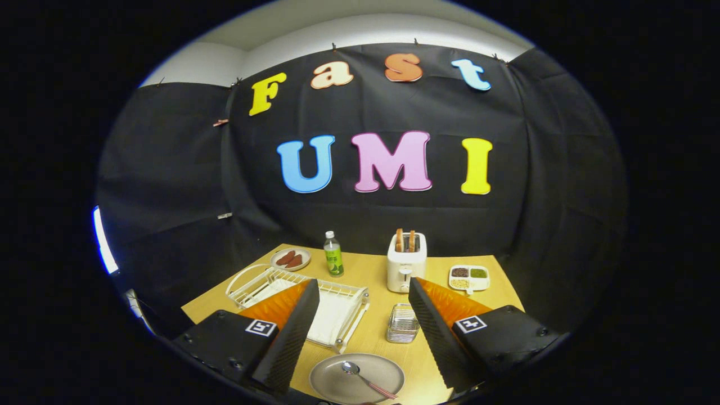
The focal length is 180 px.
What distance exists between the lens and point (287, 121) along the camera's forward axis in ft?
2.585

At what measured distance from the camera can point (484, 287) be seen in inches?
18.81

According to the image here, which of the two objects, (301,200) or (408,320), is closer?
(408,320)

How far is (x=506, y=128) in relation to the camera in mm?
626

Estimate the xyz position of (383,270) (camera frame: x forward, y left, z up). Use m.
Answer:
(0.697, -0.072, -0.275)

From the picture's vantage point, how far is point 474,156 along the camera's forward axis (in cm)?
70.3

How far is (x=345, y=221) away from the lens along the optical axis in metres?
0.874

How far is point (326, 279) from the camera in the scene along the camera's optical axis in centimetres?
64.2

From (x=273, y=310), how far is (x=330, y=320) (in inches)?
17.76

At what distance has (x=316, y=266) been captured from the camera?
0.730m

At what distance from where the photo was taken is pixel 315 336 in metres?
0.360

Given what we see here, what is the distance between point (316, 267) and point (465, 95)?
1.140 metres

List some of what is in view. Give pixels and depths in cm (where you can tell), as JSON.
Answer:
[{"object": "bottle", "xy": [332, 254], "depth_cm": 61.9}, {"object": "small wire basket", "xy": [403, 323]}, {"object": "dish rack", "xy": [330, 315], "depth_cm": 45.1}, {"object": "spoon", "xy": [365, 379]}]

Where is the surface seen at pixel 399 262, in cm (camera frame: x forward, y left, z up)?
(50.6, -9.7, -17.3)

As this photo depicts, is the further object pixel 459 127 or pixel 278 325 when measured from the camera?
pixel 459 127

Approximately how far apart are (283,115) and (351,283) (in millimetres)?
974

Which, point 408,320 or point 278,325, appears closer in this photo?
point 278,325

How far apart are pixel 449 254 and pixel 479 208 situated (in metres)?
0.305
